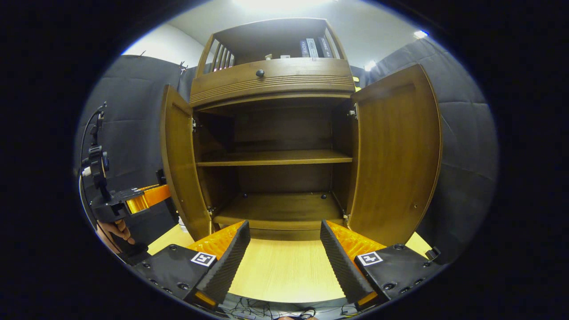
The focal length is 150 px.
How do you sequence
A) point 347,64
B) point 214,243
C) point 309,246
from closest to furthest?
point 214,243
point 347,64
point 309,246

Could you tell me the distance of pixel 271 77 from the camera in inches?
14.20

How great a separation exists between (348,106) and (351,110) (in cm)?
4.2

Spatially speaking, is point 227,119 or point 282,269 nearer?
point 282,269

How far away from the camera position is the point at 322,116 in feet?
2.294

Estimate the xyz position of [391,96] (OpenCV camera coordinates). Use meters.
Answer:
(0.209, -0.150, 0.192)

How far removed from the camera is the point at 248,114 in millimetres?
713

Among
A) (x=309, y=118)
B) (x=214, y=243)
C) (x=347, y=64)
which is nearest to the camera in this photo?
(x=214, y=243)

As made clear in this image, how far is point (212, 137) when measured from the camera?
553mm

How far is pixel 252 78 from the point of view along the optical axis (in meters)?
0.366

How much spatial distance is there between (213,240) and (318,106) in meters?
0.669

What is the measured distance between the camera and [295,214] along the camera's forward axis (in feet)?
2.025

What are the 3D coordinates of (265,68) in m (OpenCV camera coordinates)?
(-0.063, -0.344, 0.355)

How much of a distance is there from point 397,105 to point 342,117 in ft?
1.097

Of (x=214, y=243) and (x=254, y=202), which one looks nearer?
(x=214, y=243)

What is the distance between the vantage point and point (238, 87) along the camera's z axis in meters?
0.374

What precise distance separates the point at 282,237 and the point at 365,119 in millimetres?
629

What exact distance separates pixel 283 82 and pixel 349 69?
0.229m

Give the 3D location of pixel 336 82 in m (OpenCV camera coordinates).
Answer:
(0.154, -0.280, 0.346)

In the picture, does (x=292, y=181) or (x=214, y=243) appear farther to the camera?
(x=292, y=181)

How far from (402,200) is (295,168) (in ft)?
2.074

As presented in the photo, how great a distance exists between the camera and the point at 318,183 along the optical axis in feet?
2.671

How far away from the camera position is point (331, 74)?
0.342 m
